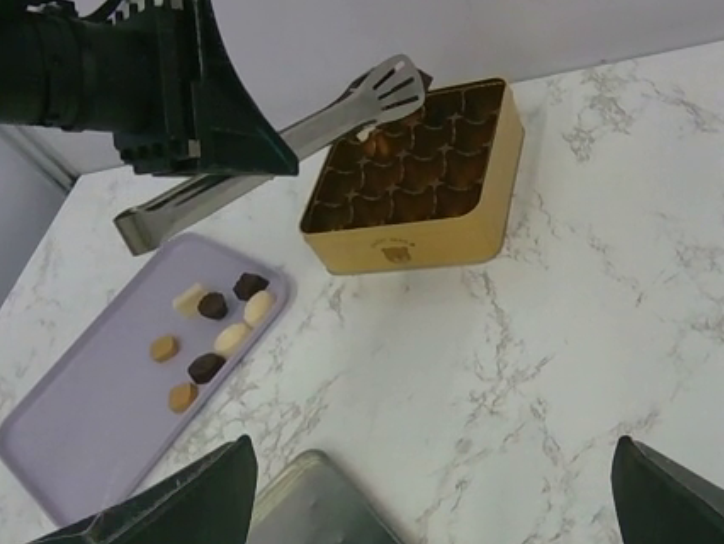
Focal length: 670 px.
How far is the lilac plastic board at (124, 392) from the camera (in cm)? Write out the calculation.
Actual span ≈ 30.9 cm
Opposite edges: (32, 493), (247, 259)
Apparent span = √((247 − 32)² + (493 − 259)²) = 318 px
Depth = focal length × actual span ÷ apparent span = 670 × 30.9 ÷ 318 = 65.1 cm
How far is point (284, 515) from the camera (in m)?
0.52
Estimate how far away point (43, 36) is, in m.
0.32
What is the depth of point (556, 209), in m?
0.59
